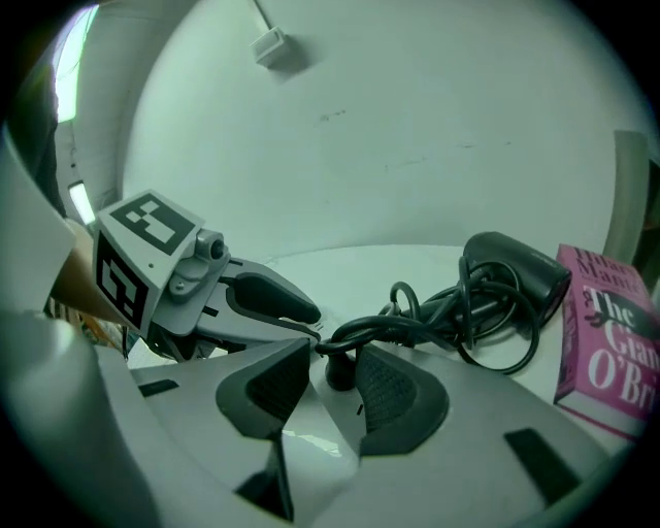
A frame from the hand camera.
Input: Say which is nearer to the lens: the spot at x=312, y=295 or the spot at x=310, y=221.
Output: spot at x=312, y=295
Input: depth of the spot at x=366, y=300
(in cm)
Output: 22.4
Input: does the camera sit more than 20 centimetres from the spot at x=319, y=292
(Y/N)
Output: Y
